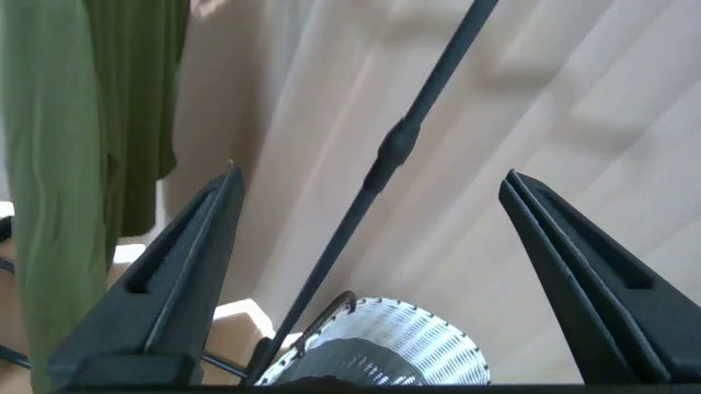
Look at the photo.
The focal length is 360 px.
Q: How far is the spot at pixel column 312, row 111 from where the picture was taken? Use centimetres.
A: 67.1cm
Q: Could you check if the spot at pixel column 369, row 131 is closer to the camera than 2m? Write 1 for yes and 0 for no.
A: 1
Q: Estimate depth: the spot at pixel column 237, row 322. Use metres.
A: 0.987m
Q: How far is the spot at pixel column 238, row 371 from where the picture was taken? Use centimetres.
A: 89.8cm
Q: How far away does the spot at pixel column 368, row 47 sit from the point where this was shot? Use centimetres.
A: 58.4cm
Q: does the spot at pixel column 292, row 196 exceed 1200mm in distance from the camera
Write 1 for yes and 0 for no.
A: 0
